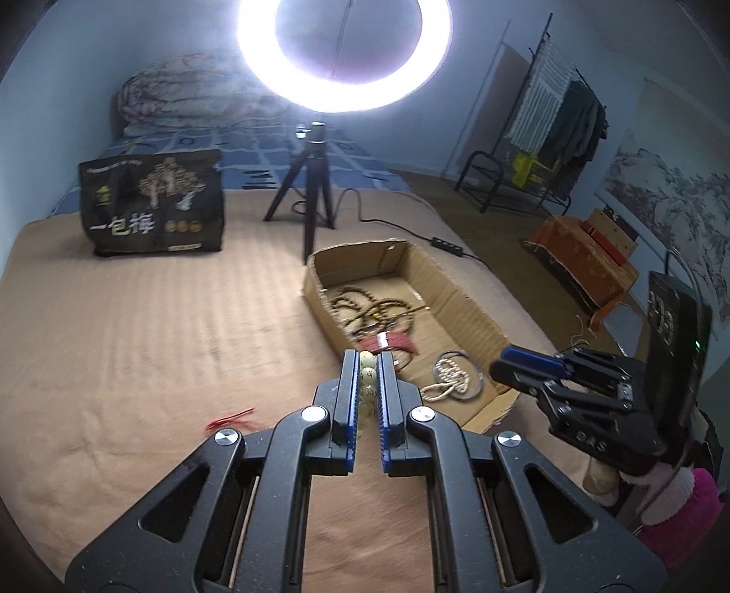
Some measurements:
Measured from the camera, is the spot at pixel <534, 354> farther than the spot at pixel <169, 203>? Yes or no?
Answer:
no
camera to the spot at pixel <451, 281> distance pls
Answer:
The camera is 361 mm from the spot at pixel <451, 281>.
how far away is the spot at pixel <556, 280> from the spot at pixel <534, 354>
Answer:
About 1635 mm.
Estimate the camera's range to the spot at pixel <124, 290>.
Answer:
It's about 261 mm away.
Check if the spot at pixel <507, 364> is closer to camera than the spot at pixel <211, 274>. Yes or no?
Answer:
yes
